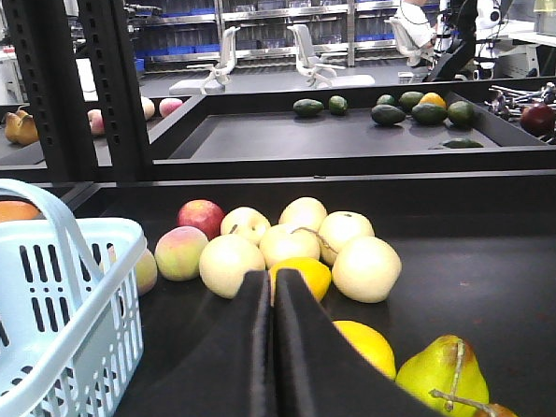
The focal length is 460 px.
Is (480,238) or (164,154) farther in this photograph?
(164,154)

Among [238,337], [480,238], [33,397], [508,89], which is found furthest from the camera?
[508,89]

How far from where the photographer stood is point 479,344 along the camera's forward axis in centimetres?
51.1

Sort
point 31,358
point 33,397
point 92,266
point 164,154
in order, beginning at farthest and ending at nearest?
point 164,154 > point 31,358 > point 92,266 > point 33,397

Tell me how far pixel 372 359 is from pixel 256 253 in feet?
0.73

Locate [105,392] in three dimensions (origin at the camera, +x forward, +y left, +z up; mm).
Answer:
(417, 153, -163)

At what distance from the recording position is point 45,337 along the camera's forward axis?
54.1 centimetres

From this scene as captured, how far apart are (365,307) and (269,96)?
1117mm

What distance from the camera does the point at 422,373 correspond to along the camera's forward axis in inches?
15.53

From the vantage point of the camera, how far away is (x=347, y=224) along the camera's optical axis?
25.32 inches

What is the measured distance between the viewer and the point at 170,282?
0.66 m

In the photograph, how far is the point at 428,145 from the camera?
1.15 m

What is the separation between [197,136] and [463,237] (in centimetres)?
85.9

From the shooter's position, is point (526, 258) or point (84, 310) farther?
point (526, 258)

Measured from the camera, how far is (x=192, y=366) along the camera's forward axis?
74 millimetres

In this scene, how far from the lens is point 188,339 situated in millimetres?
550

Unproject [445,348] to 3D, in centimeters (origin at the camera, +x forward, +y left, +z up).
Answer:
(39.3, -13.8, -11.5)

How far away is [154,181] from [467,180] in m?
0.54

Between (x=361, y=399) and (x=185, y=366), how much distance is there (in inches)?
1.09

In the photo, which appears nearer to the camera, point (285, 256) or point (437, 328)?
point (437, 328)

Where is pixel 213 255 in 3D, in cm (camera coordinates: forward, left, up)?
(59.1, 8.3, -6.0)

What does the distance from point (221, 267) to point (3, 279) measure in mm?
241

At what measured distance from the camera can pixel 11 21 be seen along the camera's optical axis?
762 mm
